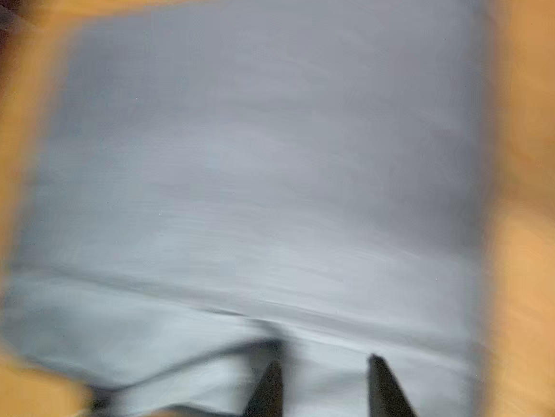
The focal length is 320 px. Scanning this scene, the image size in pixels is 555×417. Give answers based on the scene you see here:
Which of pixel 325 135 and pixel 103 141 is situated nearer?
pixel 325 135

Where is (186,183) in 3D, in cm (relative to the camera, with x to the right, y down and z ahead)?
(-7.3, -1.9, 27.3)

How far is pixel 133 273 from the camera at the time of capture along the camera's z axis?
0.29 m

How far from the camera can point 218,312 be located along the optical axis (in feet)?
0.83

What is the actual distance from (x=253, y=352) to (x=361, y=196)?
0.13 metres

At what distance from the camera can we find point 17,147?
0.41 m

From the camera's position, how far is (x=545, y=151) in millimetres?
181

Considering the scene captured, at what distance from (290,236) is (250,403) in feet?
0.51

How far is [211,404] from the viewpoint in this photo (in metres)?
0.25

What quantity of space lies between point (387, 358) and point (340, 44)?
207 millimetres

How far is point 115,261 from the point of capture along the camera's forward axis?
29.9cm

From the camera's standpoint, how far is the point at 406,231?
0.663 feet

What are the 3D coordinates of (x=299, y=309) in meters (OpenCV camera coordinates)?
(0.017, 0.065, 0.227)

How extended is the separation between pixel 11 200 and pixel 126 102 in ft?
0.62

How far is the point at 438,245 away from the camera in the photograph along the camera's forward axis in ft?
0.64

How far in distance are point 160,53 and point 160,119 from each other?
2.58 inches

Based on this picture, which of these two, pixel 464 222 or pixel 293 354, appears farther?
pixel 293 354

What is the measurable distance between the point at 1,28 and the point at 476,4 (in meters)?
0.59

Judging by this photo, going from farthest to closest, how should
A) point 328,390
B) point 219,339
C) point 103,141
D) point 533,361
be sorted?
point 103,141
point 219,339
point 328,390
point 533,361

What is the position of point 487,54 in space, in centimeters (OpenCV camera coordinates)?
(14.0, -9.6, 19.8)

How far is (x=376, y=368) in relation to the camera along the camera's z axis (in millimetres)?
89

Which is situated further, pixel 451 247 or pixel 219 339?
pixel 219 339

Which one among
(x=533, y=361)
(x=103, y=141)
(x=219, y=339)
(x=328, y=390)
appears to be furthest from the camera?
(x=103, y=141)
